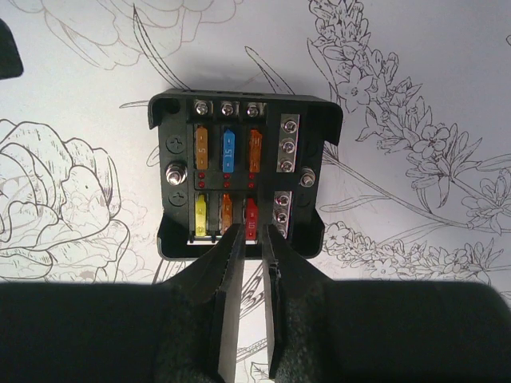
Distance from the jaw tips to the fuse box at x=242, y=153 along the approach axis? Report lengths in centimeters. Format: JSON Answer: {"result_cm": 3.2}
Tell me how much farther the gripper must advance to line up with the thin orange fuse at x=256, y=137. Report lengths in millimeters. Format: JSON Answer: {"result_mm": 33}
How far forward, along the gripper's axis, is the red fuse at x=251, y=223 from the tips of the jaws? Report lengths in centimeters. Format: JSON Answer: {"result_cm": 1.2}
